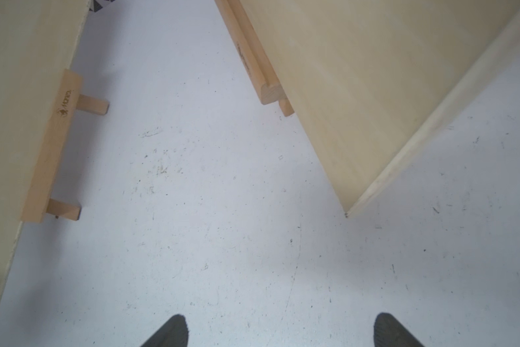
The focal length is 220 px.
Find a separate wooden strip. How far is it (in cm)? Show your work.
Pixel: (64, 108)
Endpoints: (31, 221), (74, 72)
Size in pixels = √((74 − 31)² + (221 − 72)²) = 155 px
True size ≈ 19.8 cm
Distance from the camera = focal length × true size ÷ size in pixels = 220 × 19.8 ÷ 155 = 28.1 cm
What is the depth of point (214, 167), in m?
0.252
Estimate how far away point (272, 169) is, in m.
0.227
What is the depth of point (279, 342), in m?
0.190
